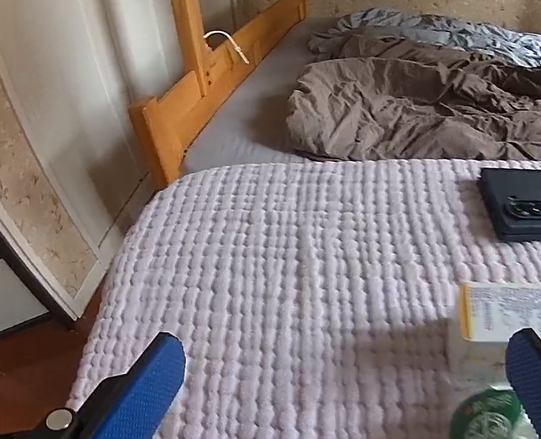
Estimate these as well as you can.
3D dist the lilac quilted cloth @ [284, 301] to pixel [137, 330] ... 3.8 inches
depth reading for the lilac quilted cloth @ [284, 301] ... 9.1 inches
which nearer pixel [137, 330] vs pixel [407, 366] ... pixel [407, 366]
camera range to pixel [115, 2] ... 49.5 inches
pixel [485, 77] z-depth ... 44.2 inches
